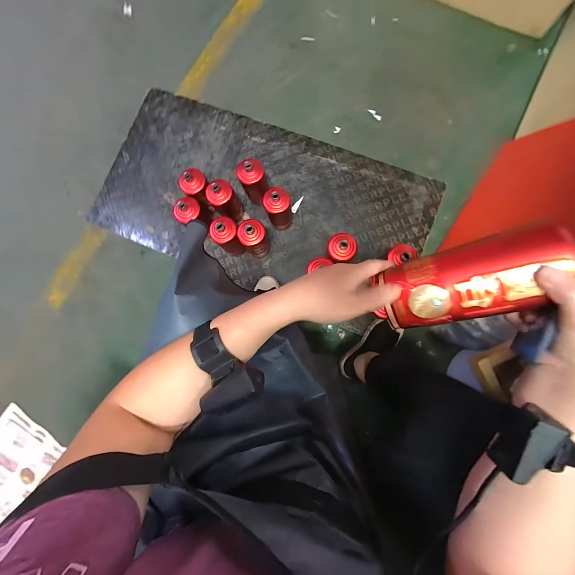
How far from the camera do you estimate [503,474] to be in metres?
0.239

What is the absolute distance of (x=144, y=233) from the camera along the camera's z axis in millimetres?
919

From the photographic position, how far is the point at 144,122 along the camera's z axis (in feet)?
3.142

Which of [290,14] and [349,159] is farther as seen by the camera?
[290,14]

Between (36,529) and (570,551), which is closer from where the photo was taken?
(36,529)

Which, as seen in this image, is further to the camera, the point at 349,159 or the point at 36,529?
the point at 349,159

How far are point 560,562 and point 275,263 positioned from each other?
0.787 m

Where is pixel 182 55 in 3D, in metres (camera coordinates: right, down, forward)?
(-0.515, -1.136, 1.209)

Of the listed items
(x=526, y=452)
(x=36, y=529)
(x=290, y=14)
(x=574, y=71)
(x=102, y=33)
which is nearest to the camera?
(x=36, y=529)

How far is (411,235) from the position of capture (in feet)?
2.776

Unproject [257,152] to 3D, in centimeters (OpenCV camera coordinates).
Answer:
(-11.2, -50.1, 91.7)

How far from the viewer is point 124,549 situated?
0.599 feet

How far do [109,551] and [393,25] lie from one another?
167.7 centimetres

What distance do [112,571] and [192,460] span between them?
15.0 cm

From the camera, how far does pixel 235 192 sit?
2.949 feet

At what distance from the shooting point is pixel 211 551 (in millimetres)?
193

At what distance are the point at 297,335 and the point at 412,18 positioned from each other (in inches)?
54.84

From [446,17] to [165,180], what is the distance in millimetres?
1292

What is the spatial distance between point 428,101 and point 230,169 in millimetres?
824

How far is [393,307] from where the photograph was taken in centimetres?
28.2

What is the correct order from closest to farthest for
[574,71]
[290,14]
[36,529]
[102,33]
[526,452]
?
1. [36,529]
2. [526,452]
3. [574,71]
4. [290,14]
5. [102,33]

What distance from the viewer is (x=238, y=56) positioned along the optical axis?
1112 millimetres

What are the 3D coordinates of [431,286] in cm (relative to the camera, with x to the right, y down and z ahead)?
(15.2, -0.1, 26.1)
